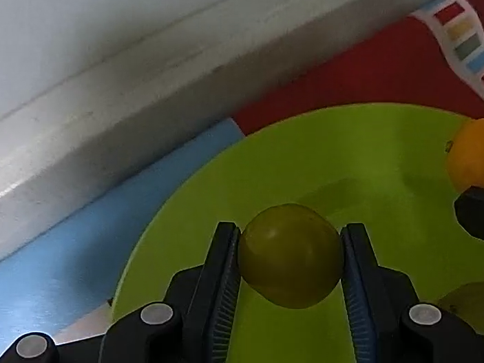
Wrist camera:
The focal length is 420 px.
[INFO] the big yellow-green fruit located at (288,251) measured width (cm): 2.8
